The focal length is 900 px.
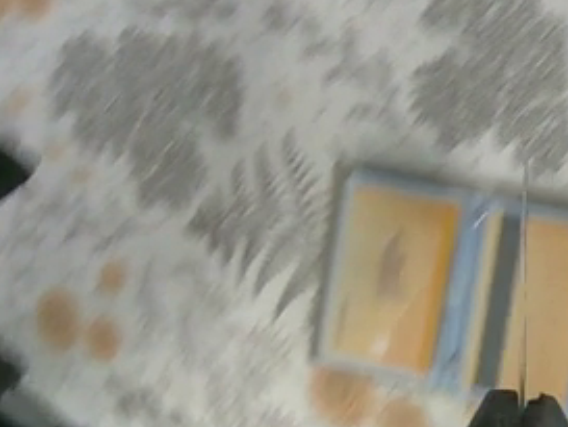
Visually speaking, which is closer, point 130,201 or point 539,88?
point 539,88

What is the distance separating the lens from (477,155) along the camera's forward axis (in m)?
0.43

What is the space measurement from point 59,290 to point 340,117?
23.0cm

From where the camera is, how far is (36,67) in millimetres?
631

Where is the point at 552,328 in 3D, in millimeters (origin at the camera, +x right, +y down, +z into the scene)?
(119, 51, 390)

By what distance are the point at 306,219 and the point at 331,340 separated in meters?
0.07

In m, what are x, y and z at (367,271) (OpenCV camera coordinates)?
(0.041, 0.028, 0.444)

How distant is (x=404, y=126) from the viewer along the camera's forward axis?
45.9 centimetres

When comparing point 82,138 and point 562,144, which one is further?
point 82,138

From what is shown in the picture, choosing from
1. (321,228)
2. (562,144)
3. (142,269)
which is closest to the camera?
(562,144)

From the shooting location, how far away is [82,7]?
608 millimetres

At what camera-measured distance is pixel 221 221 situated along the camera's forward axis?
1.742 ft

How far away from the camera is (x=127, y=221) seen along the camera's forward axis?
0.58m

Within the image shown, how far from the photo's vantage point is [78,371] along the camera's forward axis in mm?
599

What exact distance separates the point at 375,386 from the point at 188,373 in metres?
0.13

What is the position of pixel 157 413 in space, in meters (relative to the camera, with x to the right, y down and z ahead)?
(-0.071, 0.118, 0.556)

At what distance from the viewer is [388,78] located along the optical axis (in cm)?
46.6

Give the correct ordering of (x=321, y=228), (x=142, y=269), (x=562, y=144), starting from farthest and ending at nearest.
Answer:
1. (x=142, y=269)
2. (x=321, y=228)
3. (x=562, y=144)

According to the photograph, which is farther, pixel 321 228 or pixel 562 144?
pixel 321 228

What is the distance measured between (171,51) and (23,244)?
167 mm

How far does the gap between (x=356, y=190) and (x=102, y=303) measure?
210mm

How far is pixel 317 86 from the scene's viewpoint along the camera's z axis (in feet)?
1.62

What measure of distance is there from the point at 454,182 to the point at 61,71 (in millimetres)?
285
